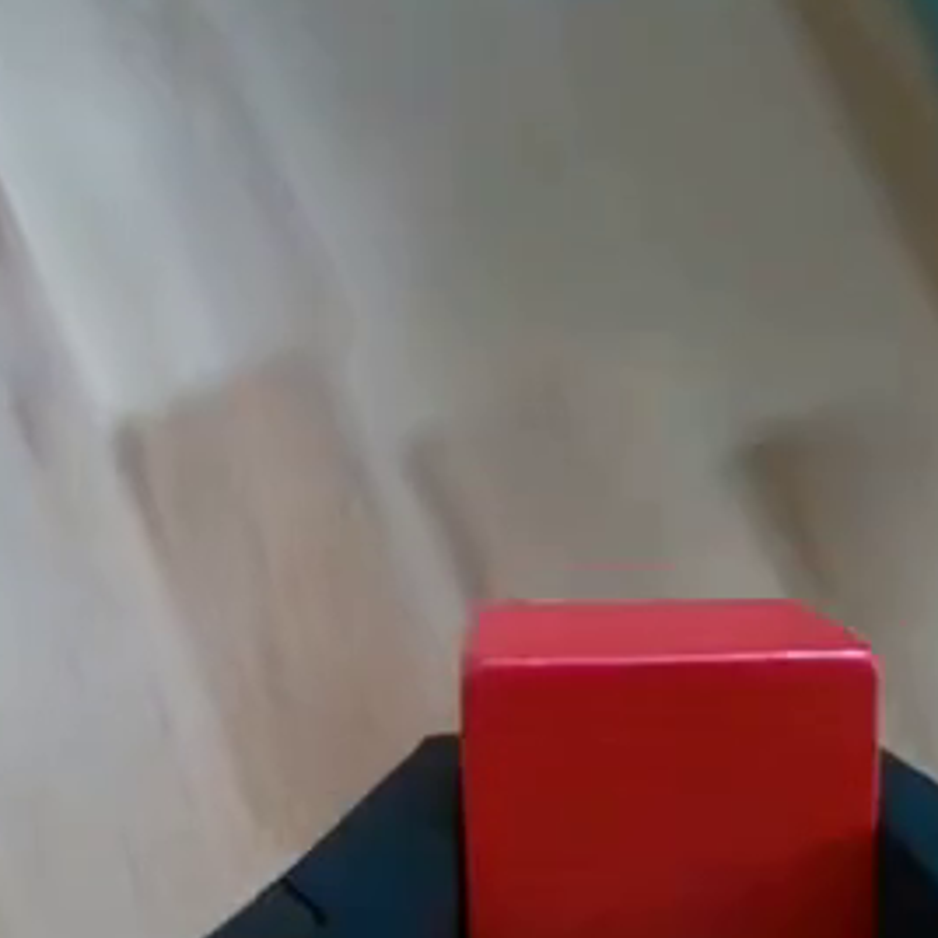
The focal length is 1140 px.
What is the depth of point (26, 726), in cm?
18.6
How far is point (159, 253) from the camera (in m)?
0.192
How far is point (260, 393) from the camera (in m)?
0.191
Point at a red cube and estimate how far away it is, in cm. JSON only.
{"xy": [666, 719], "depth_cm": 8.4}
